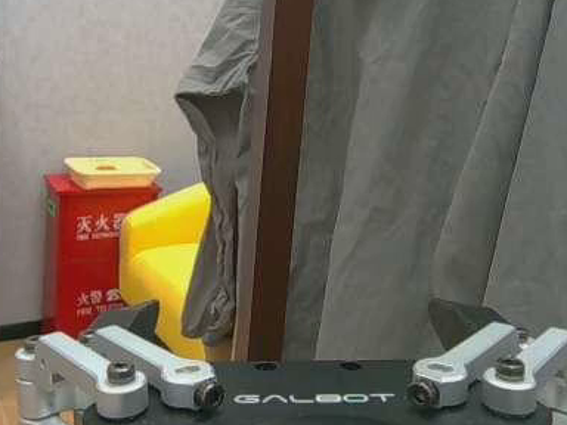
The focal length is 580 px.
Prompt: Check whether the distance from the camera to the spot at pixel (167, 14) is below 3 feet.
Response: nope

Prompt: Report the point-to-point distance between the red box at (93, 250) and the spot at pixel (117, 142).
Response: roughly 1.5 feet

